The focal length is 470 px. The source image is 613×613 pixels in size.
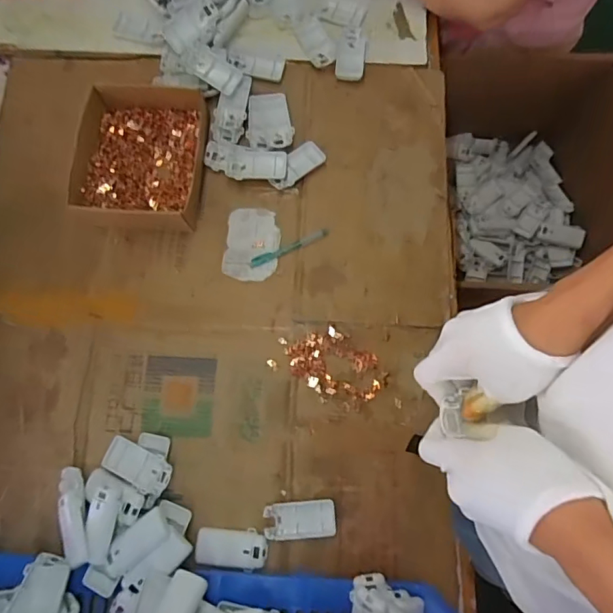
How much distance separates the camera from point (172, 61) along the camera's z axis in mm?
760

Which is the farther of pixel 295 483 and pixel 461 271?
pixel 461 271

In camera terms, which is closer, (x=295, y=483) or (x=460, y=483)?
(x=460, y=483)

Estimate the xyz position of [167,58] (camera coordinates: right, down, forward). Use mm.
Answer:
(-225, -401, 766)

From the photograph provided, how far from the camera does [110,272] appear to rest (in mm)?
708

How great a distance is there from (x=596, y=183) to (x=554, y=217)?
0.356ft

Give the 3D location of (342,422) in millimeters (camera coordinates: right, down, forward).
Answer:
(50, 164, 668)

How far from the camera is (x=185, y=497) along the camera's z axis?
2.093ft

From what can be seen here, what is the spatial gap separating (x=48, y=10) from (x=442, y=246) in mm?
760

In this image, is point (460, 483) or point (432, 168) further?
point (432, 168)

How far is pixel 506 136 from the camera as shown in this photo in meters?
1.110

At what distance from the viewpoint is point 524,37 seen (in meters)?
0.925

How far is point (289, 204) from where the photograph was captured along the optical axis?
739mm

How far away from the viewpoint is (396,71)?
0.784 meters

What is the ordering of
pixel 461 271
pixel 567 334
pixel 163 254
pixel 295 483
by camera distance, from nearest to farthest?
pixel 567 334, pixel 295 483, pixel 163 254, pixel 461 271

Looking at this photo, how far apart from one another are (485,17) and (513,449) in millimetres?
721

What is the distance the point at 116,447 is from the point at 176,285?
24.0 cm

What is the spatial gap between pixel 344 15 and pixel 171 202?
0.428m

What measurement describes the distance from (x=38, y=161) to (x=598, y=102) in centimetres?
103.3

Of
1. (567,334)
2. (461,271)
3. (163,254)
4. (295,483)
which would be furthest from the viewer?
(461,271)

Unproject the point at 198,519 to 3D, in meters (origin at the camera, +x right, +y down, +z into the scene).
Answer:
(-0.144, 0.284, 0.631)

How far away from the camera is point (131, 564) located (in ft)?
1.938

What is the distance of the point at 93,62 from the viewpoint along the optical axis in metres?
0.793
